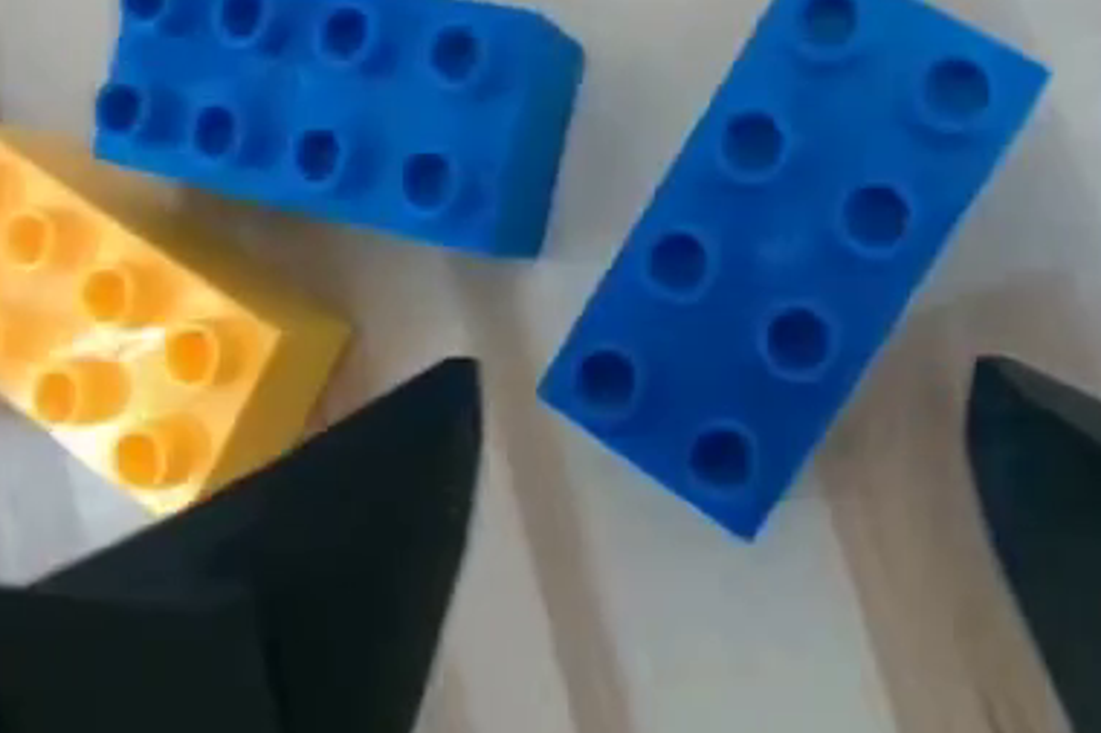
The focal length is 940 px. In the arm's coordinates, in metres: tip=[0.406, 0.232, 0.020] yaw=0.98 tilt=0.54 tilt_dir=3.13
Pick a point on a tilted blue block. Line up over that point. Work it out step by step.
Tilted blue block: pixel (798, 236)
Spot straight below the gripper: (731, 399)
Gap right in the image ≈ 0.009 m
Gap up in the image ≈ 0.018 m
Image right, in the arm's axes = (cos(yaw), sin(yaw)) = (cos(0.98), sin(0.98)) = (0.557, 0.830)
Image up, in the arm's axes = (-sin(yaw), cos(yaw)) = (-0.830, 0.557)
Move = gap right × image right + gap up × image up = 0.009 × (0.557, 0.830) + 0.018 × (-0.830, 0.557) = (-0.010, 0.017) m
Goal = tip + move = (0.406, 0.232) + (-0.010, 0.017) = (0.396, 0.249) m
Distance to move = √((-0.010)² + 0.017²) = 0.01972 m
Lined up already (within 0.02 m)? 0.01972 < 0.02, so yes
